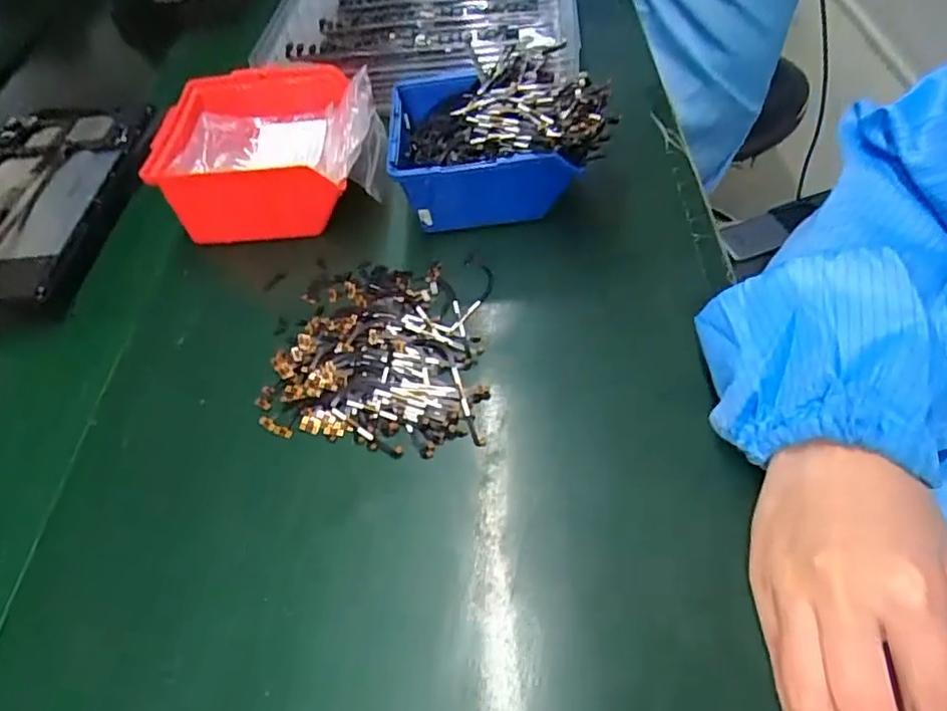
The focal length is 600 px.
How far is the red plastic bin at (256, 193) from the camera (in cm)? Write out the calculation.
Endpoints: (145, 183), (345, 184)
Actual size ~ 15.0 cm
Size in the image = sqrt((345 - 145)**2 + (184 - 183)**2) = 200 px
Distance from the camera = focal length * actual size / size in the image = 600 * 15.0 / 200 = 45.0 cm
